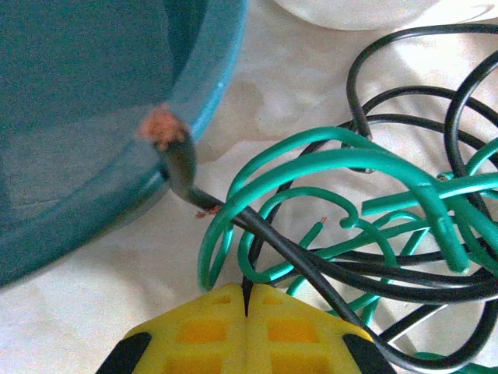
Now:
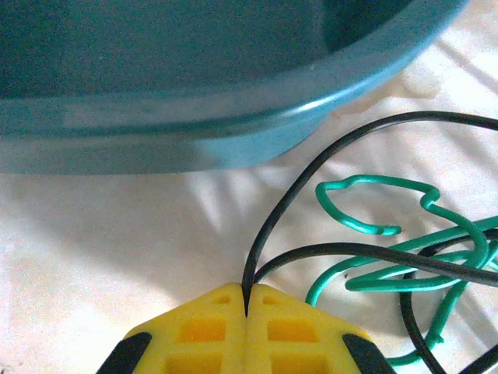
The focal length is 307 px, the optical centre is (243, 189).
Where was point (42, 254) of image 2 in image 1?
out of view
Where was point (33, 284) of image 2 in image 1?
out of view
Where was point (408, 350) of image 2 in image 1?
out of view
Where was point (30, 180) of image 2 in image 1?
out of view
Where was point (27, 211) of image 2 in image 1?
out of view
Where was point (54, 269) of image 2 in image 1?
out of view
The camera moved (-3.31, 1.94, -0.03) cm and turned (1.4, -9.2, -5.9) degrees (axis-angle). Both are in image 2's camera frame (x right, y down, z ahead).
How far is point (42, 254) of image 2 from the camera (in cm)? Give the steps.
Match in image 1: out of view, so can't triangulate
Depth by eye ≈ 10.1 cm
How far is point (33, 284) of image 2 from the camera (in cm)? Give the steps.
Match in image 1: out of view, so can't triangulate
Depth by eye ≈ 9.9 cm
